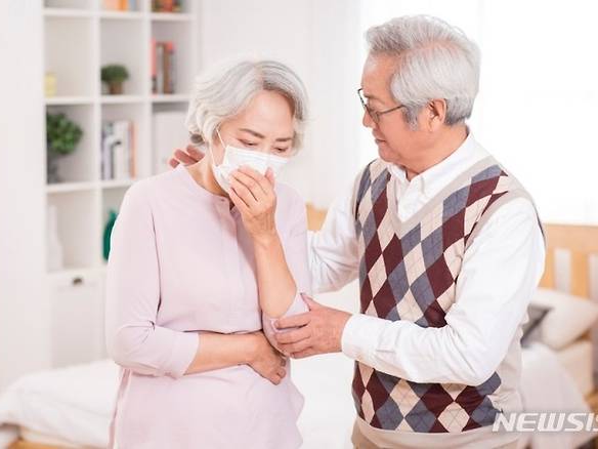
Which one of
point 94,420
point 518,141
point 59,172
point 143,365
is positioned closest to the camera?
point 143,365

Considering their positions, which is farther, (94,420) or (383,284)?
(94,420)

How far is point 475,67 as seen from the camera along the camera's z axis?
1.94 m

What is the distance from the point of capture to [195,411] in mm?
1874

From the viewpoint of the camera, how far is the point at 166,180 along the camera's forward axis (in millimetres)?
1900

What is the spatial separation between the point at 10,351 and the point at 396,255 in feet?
9.19

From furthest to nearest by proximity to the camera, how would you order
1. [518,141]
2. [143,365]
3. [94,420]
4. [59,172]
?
[59,172] > [518,141] > [94,420] > [143,365]

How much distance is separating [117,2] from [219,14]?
1.65ft

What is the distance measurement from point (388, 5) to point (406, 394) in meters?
2.52

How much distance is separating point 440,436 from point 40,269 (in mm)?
2782

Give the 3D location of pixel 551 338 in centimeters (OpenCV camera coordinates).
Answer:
(90, 41, 373)

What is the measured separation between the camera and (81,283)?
4.56 m

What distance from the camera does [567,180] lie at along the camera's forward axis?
389 cm

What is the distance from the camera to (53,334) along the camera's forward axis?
449 cm

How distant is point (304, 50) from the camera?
4609 millimetres

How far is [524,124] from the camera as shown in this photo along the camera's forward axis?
13.0 ft

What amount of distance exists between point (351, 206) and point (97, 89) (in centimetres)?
259

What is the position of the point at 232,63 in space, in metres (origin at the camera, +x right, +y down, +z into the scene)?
(-0.12, -0.29, 1.84)

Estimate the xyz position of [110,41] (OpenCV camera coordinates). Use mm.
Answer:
(-894, -865, 4919)

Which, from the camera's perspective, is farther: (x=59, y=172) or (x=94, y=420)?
(x=59, y=172)

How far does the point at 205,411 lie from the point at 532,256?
66 cm

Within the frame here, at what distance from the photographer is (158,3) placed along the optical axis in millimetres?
4900

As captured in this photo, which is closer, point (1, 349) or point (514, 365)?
point (514, 365)
